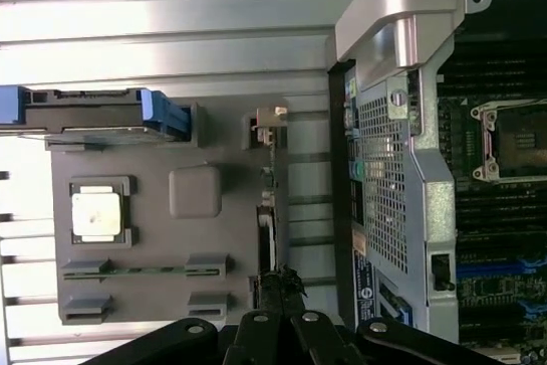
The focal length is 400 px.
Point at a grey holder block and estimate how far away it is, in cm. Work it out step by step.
Position in the image: (205, 304)
Opposite edges: (188, 304), (227, 306)
Apparent size = √((227 − 188)² + (306 − 304)²) = 39 px
Actual size ≈ 3.5 cm
Distance = focal length × actual size / apparent size = 400 × 3.5 / 39 = 35.9 cm
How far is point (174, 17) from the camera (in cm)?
36.8
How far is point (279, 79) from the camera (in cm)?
37.2
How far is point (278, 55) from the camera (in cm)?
37.1
